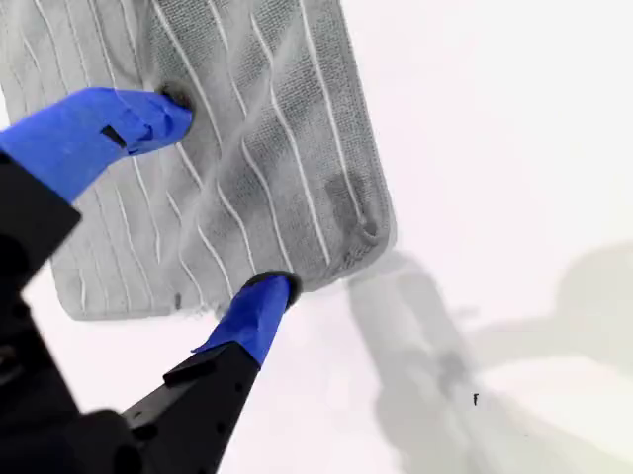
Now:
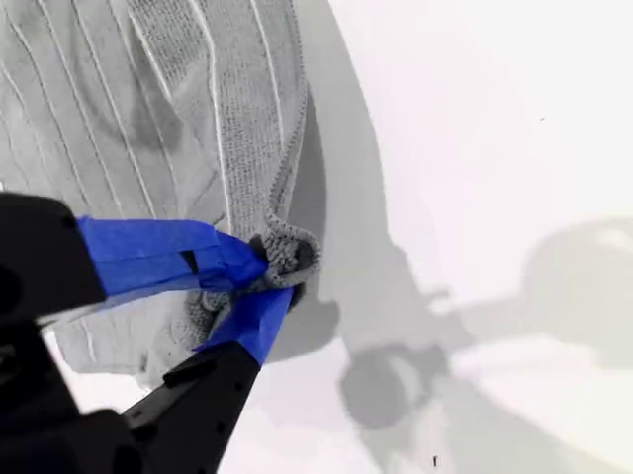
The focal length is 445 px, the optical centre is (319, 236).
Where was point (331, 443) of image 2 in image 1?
[360, 387]
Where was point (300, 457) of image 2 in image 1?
[325, 401]
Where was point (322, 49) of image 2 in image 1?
out of view
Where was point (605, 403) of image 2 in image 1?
out of view
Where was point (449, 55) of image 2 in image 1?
out of view
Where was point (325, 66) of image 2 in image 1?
out of view
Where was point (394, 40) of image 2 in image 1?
out of view
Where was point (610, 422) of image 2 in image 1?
out of view
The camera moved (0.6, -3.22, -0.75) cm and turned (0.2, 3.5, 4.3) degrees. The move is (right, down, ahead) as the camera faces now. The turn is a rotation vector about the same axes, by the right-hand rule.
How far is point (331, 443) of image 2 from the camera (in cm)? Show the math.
In image 1: (360, 387)
Lens distortion: small
Corrected for the turn = (360, 387) rotated by (-0.2, -3.5, -4.3) degrees = (344, 386)
Shift in y = 386 - 443 = -57 px
Pixels from centre = 386 - 236 = 150 px
Depth = (focal length * move down - pixels from centre * move ahead) / shift = (445 * (-3.22) - 150 * (-0.75)) / (-57) = (-1432.9 - (-112.5)) / (-57) = -1320.4 / (-57) = 23.2 cm
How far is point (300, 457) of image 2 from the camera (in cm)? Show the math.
In image 1: (325, 401)
Lens distortion: small
Corrected for the turn = (325, 401) rotated by (-0.2, -3.5, -4.3) degrees = (310, 403)
Shift in y = 403 - 457 = -54 px
Pixels from centre = 403 - 236 = 167 px
Depth = (focal length * move down - pixels from centre * move ahead) / shift = (445 * (-3.22) - 167 * (-0.75)) / (-54) = (-1432.9 - (-125.25)) / (-54) = -1307.65 / (-54) = 24.2 cm
